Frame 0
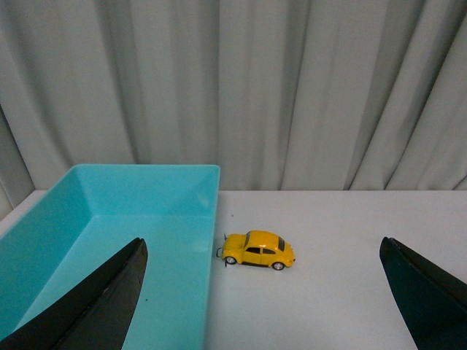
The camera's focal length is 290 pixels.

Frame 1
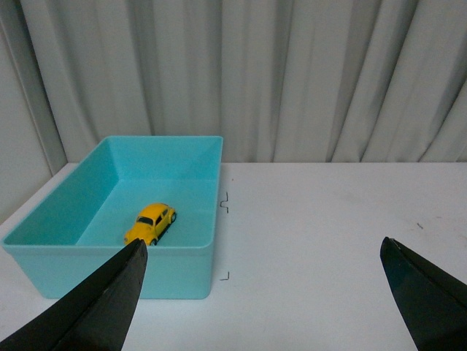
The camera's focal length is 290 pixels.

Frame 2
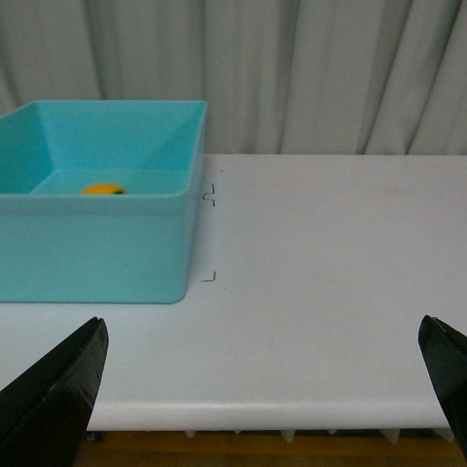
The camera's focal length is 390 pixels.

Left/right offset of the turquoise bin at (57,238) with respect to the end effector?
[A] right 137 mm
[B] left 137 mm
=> B
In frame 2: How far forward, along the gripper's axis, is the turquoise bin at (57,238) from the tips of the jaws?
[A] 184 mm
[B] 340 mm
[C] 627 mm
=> A
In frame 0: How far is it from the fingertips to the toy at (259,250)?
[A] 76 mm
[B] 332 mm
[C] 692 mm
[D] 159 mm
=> B
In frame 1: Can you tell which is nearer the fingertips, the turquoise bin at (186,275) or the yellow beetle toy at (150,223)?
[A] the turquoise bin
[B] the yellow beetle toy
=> A
